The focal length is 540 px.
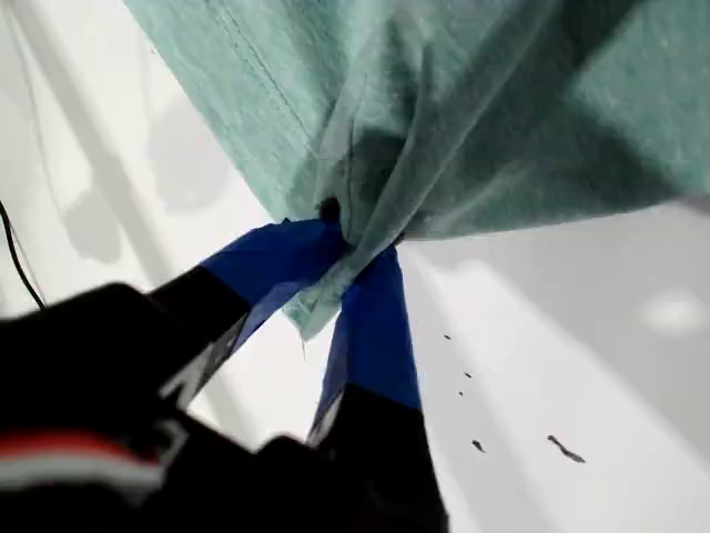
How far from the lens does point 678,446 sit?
13.4cm

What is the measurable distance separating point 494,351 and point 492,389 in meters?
0.015

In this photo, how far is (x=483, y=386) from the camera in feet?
0.558

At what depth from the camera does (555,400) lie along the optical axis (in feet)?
0.503

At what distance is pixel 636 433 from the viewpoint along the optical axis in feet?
0.460

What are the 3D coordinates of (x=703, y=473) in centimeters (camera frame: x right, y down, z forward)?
(8.5, 5.0, 13.3)

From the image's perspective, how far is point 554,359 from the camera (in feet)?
0.479

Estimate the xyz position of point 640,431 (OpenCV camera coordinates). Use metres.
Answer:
(0.073, 0.042, 0.139)

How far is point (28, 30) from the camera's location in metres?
0.266

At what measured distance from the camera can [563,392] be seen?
15.0 cm

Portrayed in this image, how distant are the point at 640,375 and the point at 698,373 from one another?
0.014m

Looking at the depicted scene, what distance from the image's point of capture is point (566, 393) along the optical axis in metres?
0.149

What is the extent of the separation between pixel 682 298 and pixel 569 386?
0.138ft

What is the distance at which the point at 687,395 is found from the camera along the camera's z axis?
126mm

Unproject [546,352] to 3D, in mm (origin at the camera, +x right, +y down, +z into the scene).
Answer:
(52, 23, 147)
